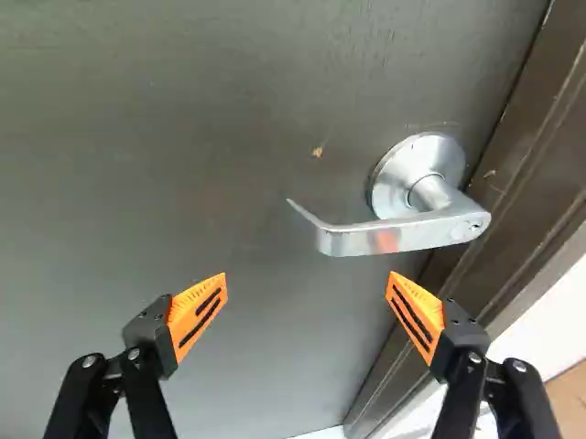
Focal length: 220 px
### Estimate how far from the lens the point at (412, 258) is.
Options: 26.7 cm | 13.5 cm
26.7 cm

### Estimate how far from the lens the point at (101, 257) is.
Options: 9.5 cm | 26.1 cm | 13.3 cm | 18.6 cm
18.6 cm

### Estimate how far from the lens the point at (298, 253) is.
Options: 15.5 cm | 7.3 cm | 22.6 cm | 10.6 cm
22.6 cm

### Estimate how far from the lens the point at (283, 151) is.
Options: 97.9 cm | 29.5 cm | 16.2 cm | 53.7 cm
16.2 cm

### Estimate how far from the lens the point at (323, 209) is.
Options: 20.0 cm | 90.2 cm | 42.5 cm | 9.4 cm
20.0 cm

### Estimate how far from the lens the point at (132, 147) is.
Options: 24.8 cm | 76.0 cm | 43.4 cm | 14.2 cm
14.2 cm

